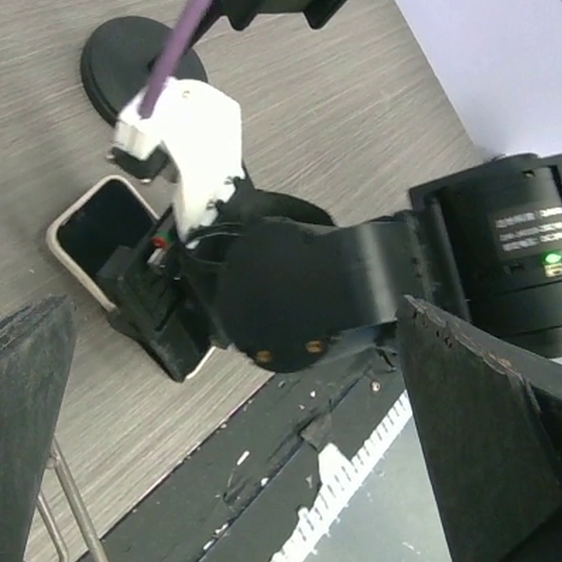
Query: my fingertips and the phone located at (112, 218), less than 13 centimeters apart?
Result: No.
